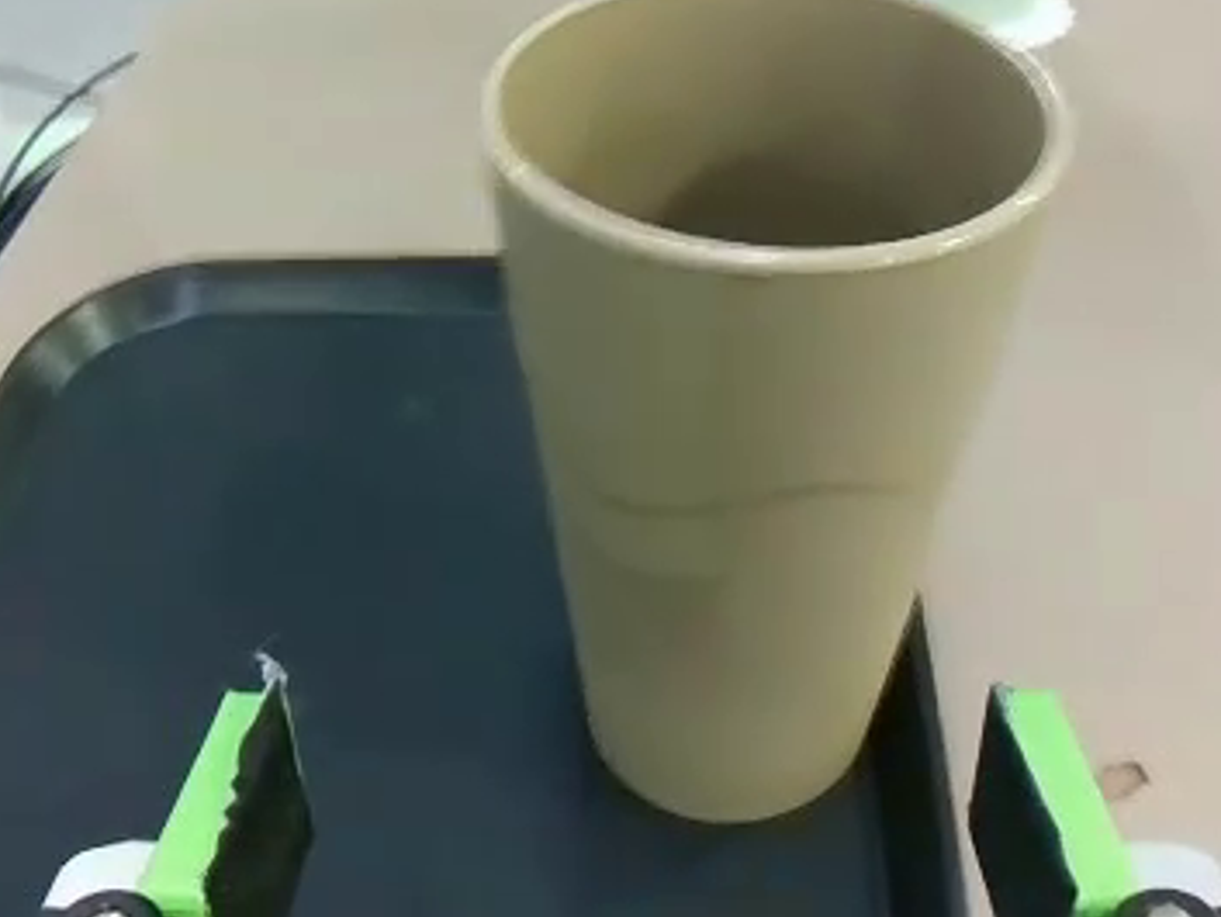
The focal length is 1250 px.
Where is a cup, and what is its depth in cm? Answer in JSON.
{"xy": [769, 188], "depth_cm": 23.0}
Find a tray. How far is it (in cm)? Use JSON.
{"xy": [233, 465], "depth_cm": 34.4}
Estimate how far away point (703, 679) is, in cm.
22.3
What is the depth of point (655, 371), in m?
0.166
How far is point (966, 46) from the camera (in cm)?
19.4
